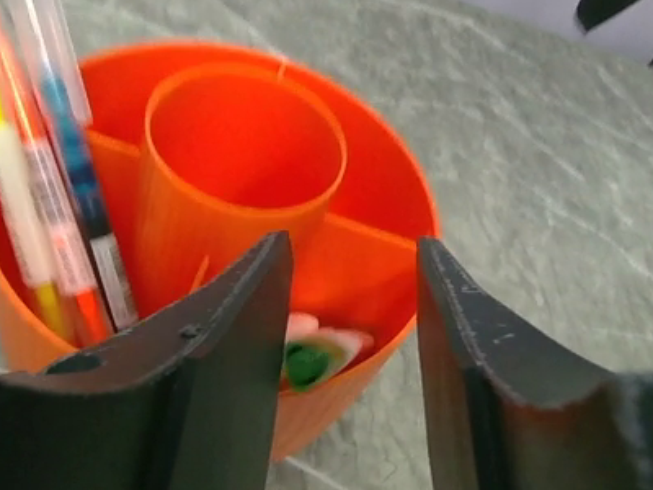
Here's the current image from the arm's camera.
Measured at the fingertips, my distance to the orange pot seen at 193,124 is 9.6 cm.
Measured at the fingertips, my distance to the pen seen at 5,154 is 11.0 cm.
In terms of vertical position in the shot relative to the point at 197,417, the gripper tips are further up.
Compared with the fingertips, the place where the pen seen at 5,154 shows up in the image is higher.
